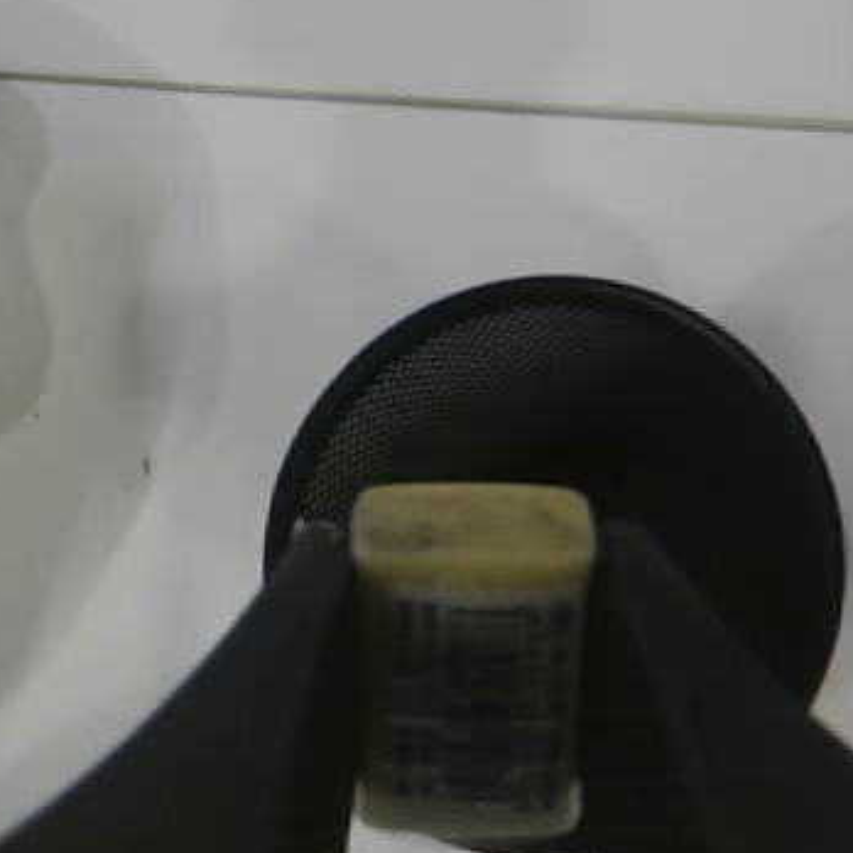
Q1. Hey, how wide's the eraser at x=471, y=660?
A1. 1.9 centimeters

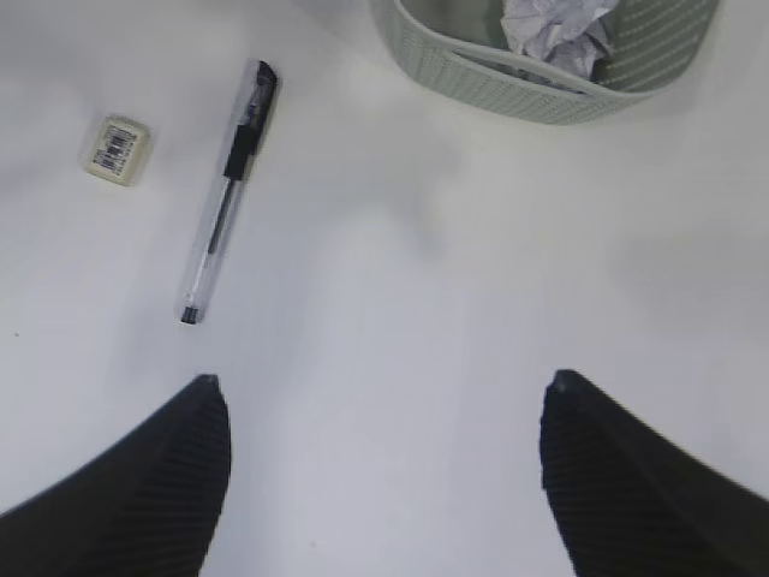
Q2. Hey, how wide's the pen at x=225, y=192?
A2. 1.7 centimeters

